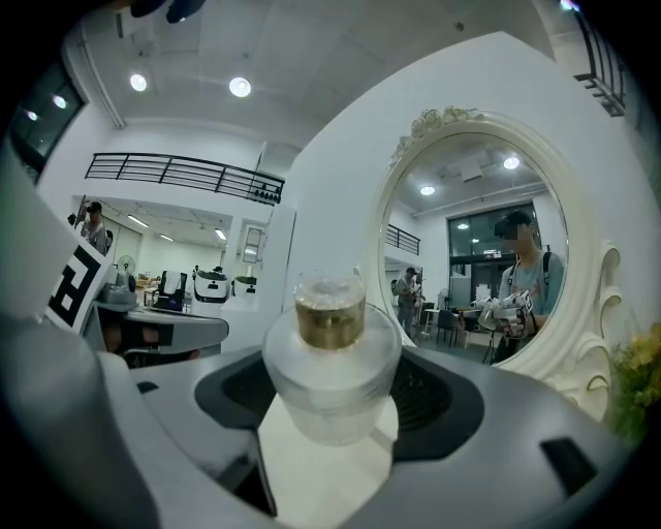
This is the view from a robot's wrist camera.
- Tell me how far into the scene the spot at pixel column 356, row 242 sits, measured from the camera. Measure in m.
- Around 0.595 meters
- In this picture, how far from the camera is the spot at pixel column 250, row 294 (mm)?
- Around 2537 millimeters
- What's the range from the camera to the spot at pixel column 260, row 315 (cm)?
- Around 146.4 centimeters
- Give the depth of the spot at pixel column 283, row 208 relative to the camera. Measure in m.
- Around 1.619 meters
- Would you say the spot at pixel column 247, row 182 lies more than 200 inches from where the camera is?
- No
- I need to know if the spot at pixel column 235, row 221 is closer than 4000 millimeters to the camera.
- Yes
